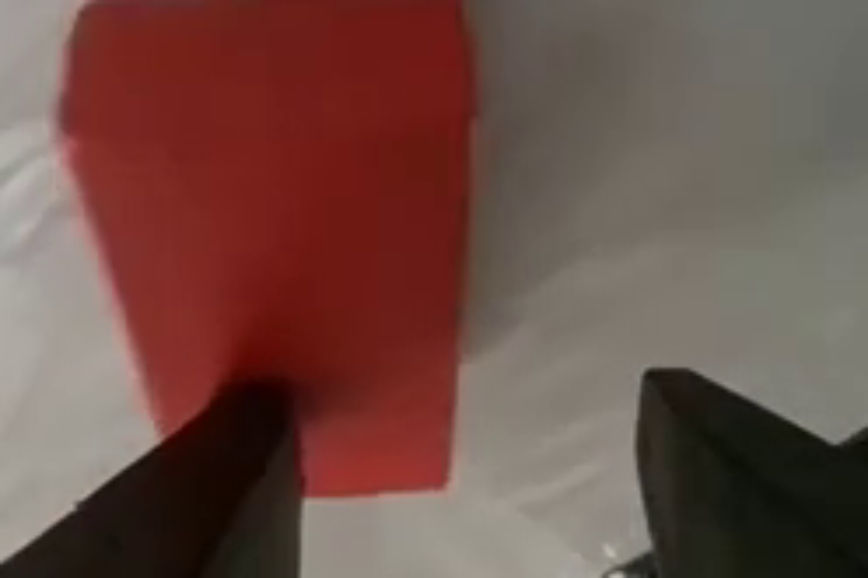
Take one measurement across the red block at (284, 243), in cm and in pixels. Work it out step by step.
Physical size ≈ 2.8 cm
Edge pixels: (104, 256), (464, 232)
Apparent size = sqrt((464 - 104)^2 + (256 - 232)^2) = 361 px
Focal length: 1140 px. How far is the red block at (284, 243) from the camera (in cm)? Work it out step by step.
Depth = focal length * physical size / apparent size = 1140 * 2.8 / 361 = 8.8 cm
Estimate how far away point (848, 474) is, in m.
0.08
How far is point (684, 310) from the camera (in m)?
0.13
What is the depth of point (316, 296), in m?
0.09
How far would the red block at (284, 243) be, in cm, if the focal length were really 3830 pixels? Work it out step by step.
Depth = focal length * physical size / apparent size = 3830 * 2.8 / 361 = 29.7 cm
